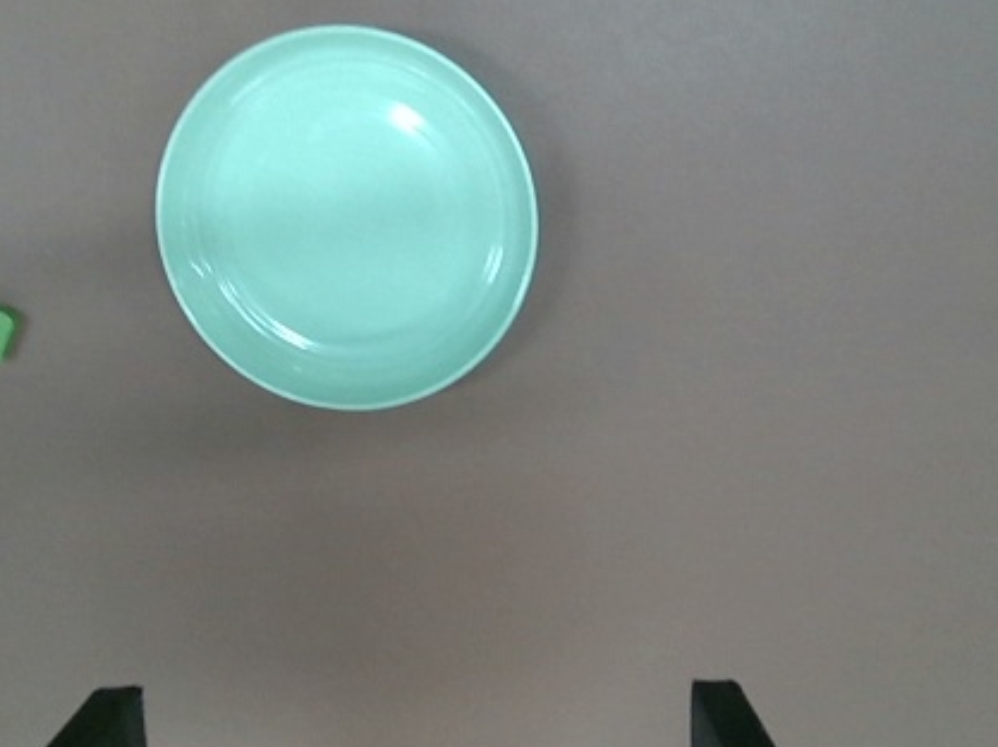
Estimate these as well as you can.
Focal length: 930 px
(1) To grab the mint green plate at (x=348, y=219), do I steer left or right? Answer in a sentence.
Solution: Horizontally, the mint green plate at (x=348, y=219) is offset from the gripper to the left.
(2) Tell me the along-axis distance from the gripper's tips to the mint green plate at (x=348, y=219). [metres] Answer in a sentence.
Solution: The forward distance from the fingertips along the gripper's axis to the mint green plate at (x=348, y=219) is 0.349m.
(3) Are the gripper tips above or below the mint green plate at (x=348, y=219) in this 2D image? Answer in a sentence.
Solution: In the 2D image, the gripper tips are below the mint green plate at (x=348, y=219).
